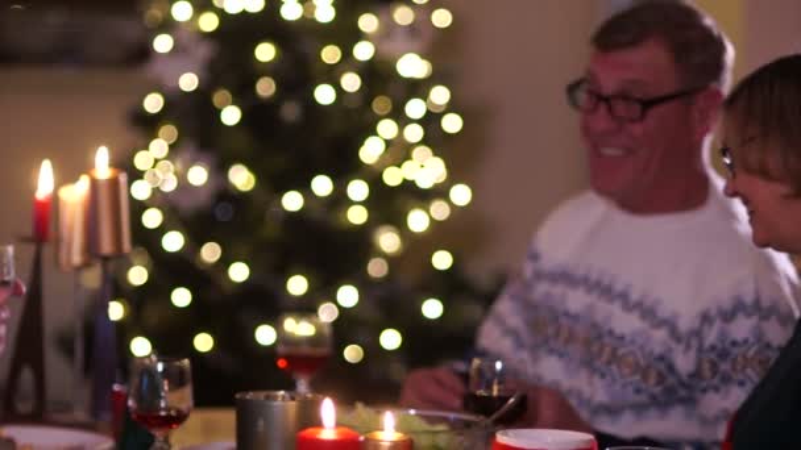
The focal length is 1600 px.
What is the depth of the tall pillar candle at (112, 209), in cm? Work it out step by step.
Endpoints: (105, 145), (105, 258)
Physical size: about 18.4 cm
Size in the image = 258 - 145 = 113 px
Depth = focal length * physical size / size in the image = 1600 * 18.4 / 113 = 260.5 cm
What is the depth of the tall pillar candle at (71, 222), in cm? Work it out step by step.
Endpoints: (82, 174), (81, 267)
Physical size: about 15.4 cm
Size in the image = sqrt((82 - 81)^2 + (267 - 174)^2) = 93 px
Depth = focal length * physical size / size in the image = 1600 * 15.4 / 93 = 264.9 cm
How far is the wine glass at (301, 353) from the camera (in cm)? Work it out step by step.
Endpoints: (304, 314), (304, 393)
Physical size: about 11.4 cm
Size in the image = 393 - 314 = 79 px
Depth = focal length * physical size / size in the image = 1600 * 11.4 / 79 = 230.9 cm
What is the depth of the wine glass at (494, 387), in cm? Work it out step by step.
Endpoints: (495, 358), (495, 423)
Physical size: about 9.1 cm
Size in the image = 423 - 358 = 65 px
Depth = focal length * physical size / size in the image = 1600 * 9.1 / 65 = 224.0 cm
